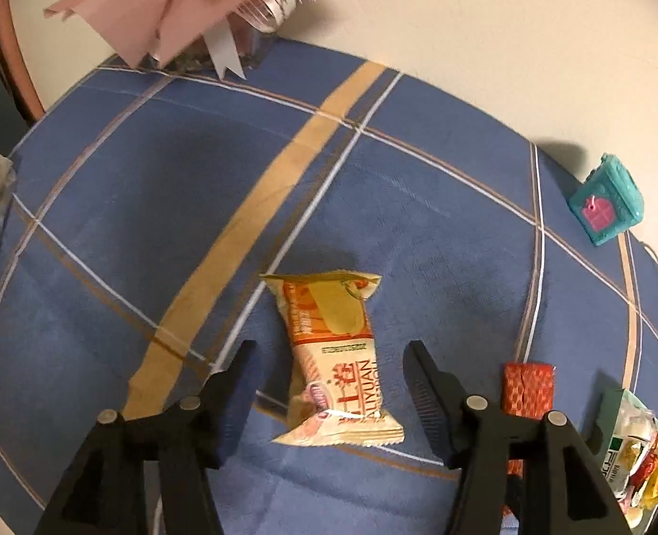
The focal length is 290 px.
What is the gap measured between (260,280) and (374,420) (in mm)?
108

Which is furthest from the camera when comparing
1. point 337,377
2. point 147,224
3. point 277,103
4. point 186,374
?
point 277,103

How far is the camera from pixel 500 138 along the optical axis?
28.3cm

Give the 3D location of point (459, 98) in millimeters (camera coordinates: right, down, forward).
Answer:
(166, -217, 303)

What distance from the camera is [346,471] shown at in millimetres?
143

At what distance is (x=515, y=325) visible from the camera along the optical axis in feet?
0.632

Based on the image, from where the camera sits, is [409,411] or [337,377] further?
[409,411]

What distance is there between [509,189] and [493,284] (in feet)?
0.376

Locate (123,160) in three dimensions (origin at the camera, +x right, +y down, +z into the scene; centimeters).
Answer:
(-18.6, -9.7, 20.3)

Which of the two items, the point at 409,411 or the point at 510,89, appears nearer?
the point at 409,411

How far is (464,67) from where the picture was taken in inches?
10.54

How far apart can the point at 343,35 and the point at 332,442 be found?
0.421 m

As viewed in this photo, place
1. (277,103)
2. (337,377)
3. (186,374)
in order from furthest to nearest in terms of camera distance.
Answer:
1. (277,103)
2. (186,374)
3. (337,377)

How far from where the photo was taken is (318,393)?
0.122 metres

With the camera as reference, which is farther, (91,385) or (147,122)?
(147,122)

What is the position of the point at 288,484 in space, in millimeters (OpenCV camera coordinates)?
(-24, 126, 136)

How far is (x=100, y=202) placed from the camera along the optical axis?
185mm

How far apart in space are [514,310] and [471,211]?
0.090 metres

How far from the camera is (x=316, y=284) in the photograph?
0.491 ft

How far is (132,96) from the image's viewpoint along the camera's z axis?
239 mm

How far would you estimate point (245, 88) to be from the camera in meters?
0.254

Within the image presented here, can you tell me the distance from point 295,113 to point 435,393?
253 millimetres

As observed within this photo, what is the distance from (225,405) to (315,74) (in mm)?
327
